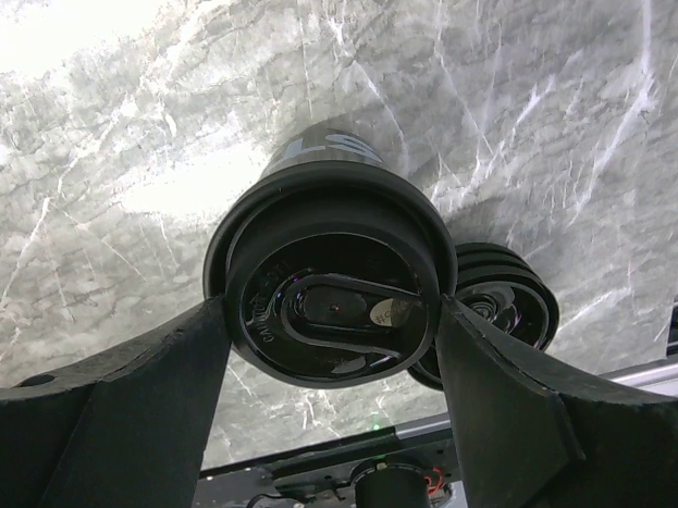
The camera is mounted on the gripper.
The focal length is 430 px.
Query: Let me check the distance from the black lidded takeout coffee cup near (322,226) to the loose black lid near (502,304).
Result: About 16.8 cm, straight-line.
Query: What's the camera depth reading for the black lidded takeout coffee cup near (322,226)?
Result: Roughly 12.2 cm.
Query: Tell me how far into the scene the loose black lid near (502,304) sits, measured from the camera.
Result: Maybe 25.0 cm.
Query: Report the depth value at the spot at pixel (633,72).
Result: I'd estimate 20.5 cm.
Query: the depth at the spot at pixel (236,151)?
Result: Maybe 22.0 cm.
